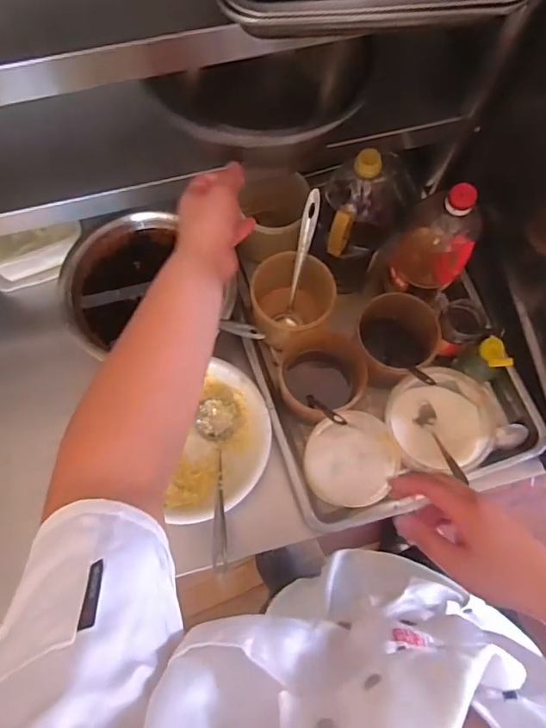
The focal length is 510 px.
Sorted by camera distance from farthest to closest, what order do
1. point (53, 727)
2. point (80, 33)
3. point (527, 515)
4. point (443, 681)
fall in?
point (527, 515) > point (80, 33) > point (443, 681) > point (53, 727)

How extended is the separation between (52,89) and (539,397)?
108.1cm

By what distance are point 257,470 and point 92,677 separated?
49.0cm

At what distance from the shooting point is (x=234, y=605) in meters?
1.434

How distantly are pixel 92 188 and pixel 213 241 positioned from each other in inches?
17.86

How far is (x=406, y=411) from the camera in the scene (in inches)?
32.74

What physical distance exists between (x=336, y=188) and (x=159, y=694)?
24.15 inches

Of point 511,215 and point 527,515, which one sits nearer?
point 511,215

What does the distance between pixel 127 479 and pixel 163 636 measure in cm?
12.0

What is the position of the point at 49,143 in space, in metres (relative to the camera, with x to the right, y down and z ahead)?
(-0.348, -0.344, 0.794)

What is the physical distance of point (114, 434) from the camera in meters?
0.405

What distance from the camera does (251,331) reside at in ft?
2.455

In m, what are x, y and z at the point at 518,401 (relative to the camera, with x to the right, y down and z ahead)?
(0.395, 0.060, 0.818)

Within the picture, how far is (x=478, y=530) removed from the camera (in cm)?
43.9

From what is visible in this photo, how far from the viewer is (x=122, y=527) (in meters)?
0.353

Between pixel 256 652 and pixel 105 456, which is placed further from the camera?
pixel 105 456

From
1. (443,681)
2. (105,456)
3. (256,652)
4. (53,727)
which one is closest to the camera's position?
(53,727)

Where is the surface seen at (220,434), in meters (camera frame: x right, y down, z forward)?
(-0.081, 0.110, 0.796)

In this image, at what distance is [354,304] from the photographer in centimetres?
94.3

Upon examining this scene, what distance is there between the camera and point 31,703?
0.248 metres

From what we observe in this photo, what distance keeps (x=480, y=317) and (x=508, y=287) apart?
15.0 cm

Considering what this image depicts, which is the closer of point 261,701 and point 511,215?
point 261,701

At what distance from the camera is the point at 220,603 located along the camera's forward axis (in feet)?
4.742
